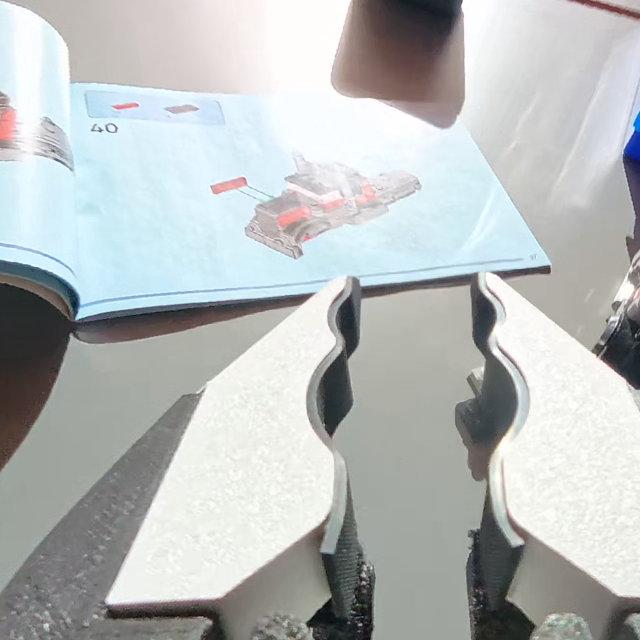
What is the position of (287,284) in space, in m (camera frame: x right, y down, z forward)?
(-0.010, -0.013, 0.219)

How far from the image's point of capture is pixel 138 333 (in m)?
0.200

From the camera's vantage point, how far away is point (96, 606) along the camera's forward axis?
6.8 cm

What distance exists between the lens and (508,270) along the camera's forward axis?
24.2cm

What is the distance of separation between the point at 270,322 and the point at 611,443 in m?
0.147

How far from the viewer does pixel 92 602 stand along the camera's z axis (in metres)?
0.068

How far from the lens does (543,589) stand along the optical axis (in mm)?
64

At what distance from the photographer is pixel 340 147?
27.6 cm

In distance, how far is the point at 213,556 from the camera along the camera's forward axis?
0.232 ft

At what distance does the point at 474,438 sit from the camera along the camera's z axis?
188 millimetres

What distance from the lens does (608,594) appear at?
0.188 feet

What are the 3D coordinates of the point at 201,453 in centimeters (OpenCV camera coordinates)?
(-1.7, 2.0, 8.7)

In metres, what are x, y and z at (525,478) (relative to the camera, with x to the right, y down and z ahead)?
(0.029, 0.023, 0.073)
